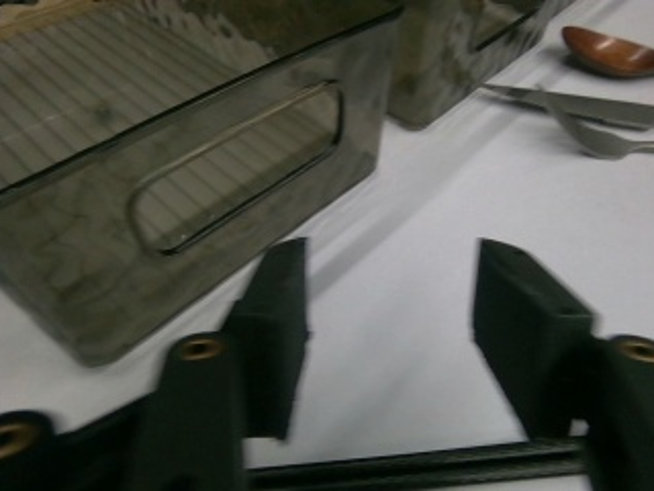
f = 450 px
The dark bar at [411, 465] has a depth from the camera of 140 millimetres.
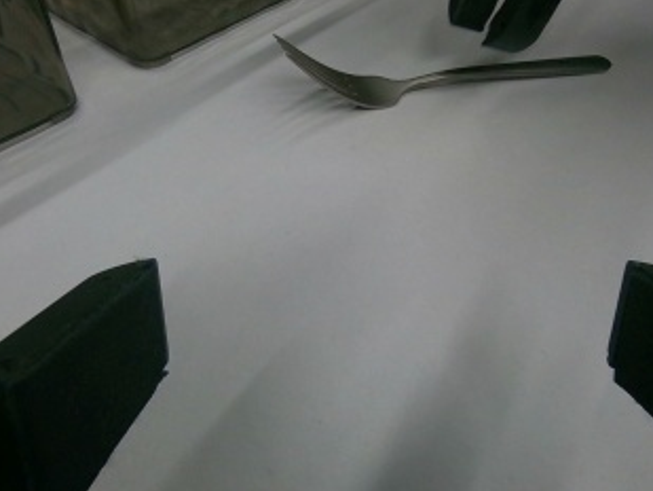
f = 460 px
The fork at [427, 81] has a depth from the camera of 222 millimetres.
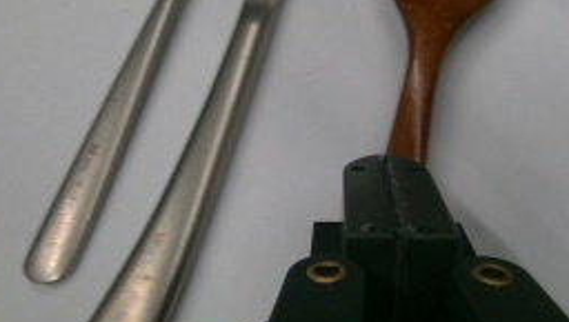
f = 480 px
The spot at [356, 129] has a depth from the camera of 130 millimetres.
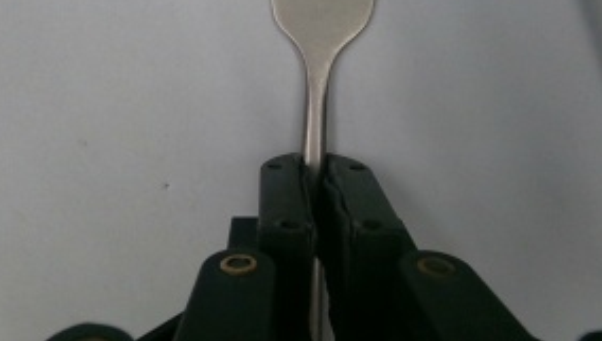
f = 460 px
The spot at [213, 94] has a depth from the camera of 103 millimetres.
